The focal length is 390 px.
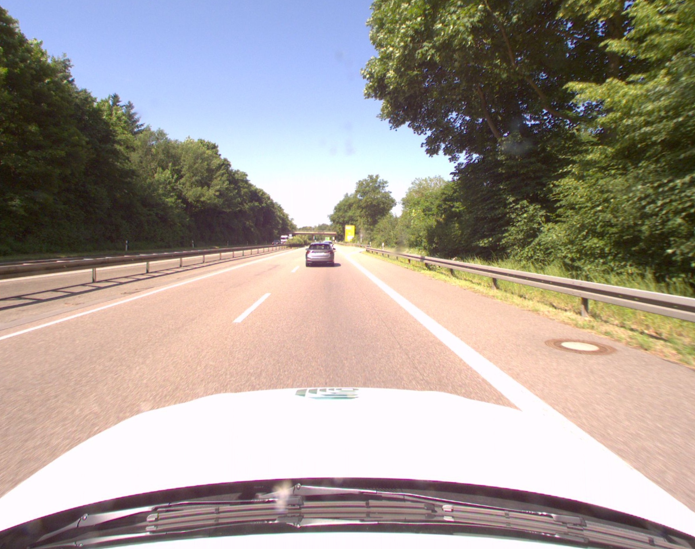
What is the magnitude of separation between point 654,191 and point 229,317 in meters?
8.36

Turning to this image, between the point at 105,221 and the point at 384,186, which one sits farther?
the point at 384,186

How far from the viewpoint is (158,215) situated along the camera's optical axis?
51.0 m

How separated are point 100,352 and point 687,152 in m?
9.49

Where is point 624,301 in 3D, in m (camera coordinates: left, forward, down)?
(-4.37, 6.60, 0.39)

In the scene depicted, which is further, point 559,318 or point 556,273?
point 556,273

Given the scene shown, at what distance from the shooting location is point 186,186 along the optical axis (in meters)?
63.5

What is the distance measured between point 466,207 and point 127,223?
42.0m

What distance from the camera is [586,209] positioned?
9552mm

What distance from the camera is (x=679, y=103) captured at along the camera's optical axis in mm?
6274

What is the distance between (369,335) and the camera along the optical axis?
6.44 m

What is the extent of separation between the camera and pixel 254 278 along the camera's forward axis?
16.2m

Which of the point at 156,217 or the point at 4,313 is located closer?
the point at 4,313

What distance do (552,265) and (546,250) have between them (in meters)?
1.76

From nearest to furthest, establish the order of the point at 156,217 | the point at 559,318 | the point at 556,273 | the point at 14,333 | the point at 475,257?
the point at 14,333 < the point at 559,318 < the point at 556,273 < the point at 475,257 < the point at 156,217

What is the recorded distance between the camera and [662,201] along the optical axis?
7.15 metres

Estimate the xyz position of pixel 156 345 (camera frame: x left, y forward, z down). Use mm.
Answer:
(2926, 5870, 1049)

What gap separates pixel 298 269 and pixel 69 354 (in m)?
16.1

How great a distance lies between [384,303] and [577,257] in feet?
16.3

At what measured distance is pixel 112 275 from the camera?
1531cm

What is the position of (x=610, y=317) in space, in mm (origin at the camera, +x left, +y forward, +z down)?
(-4955, 7903, 776)

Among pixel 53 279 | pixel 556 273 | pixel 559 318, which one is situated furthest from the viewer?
pixel 53 279

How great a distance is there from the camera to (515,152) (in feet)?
46.7
